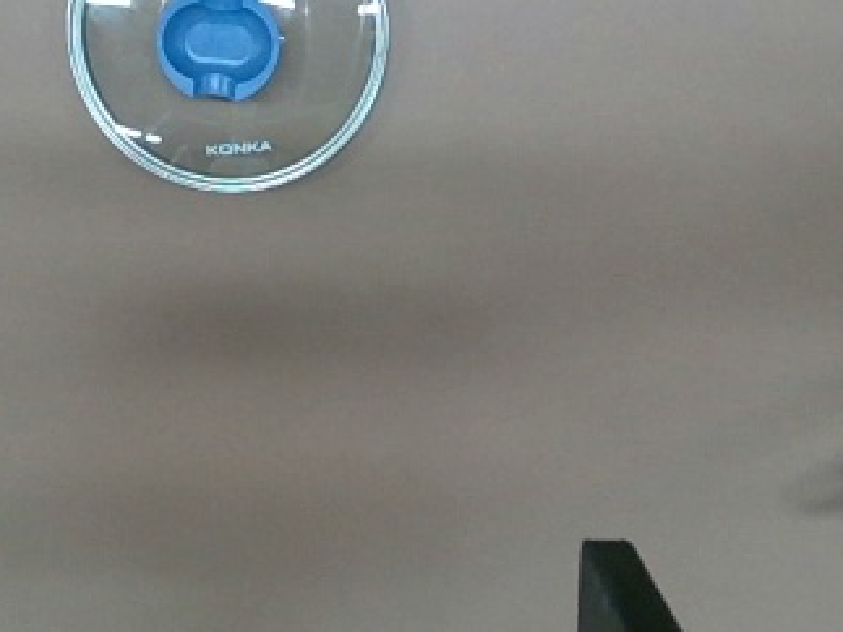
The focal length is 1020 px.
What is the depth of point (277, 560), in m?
0.615
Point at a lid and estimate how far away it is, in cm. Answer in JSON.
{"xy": [228, 14], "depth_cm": 49.7}
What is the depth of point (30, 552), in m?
0.609
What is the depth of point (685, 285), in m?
0.588
